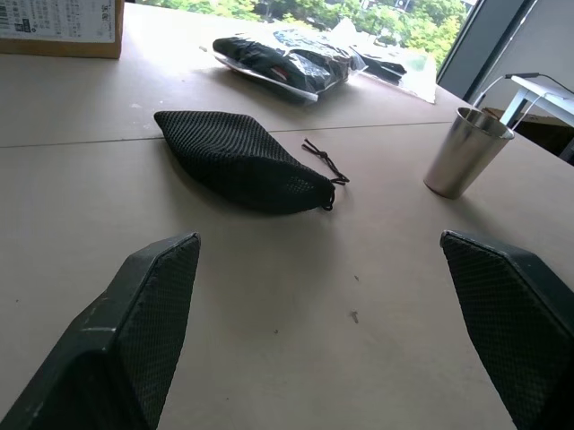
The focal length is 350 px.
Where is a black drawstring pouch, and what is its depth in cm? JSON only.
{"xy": [224, 150], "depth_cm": 25.4}
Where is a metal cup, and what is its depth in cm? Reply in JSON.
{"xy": [477, 136], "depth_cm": 32.0}
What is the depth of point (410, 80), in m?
0.639
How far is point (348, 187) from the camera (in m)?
0.321
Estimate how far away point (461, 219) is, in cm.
34.3
